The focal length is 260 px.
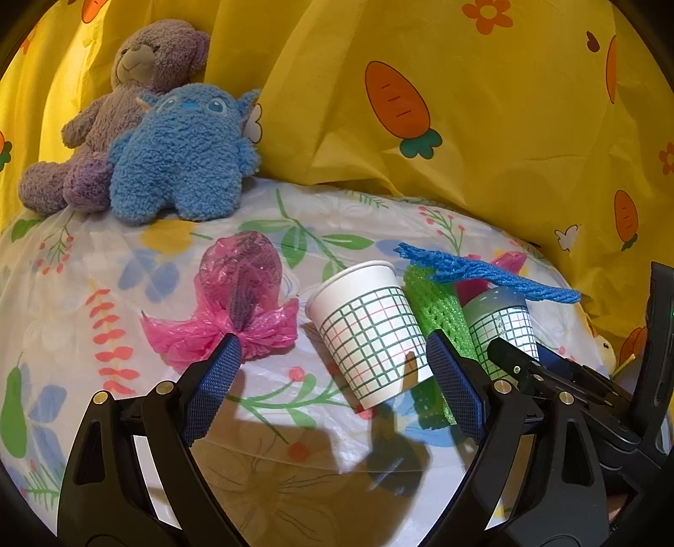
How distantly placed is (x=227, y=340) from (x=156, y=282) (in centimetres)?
13.7

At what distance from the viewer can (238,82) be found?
27.7 centimetres

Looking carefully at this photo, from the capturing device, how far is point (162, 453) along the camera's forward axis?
0.137 ft

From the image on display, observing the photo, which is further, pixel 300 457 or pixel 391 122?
pixel 391 122

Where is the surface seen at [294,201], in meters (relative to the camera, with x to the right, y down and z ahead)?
(-0.048, -0.083, 0.307)

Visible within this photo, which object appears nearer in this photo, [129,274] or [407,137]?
[129,274]

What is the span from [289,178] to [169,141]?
16.3 centimetres

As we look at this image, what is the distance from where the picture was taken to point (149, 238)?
215mm

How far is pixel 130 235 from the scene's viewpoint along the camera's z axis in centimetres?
20.8

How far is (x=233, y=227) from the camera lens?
0.254m

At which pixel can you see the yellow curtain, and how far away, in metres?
(485,126), 0.272 metres

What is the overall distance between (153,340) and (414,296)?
6.76 inches

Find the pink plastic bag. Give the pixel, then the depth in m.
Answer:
(236, 307), 0.136 m

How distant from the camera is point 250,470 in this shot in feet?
0.346

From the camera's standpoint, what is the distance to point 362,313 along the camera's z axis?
145 millimetres

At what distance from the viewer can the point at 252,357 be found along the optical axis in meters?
0.162

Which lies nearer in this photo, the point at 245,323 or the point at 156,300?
the point at 245,323

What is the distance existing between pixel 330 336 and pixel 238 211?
193mm

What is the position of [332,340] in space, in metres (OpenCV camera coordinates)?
(-0.001, 0.044, 0.152)
